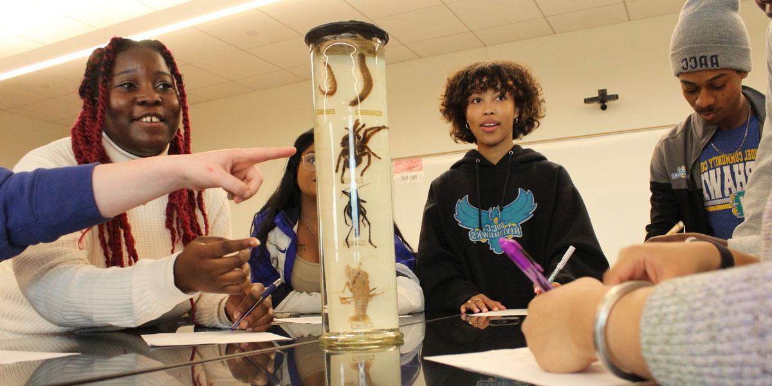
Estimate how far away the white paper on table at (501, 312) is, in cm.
110.5
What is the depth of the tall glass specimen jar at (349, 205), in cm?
63.1
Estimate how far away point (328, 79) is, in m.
0.64
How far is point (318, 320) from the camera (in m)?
1.16
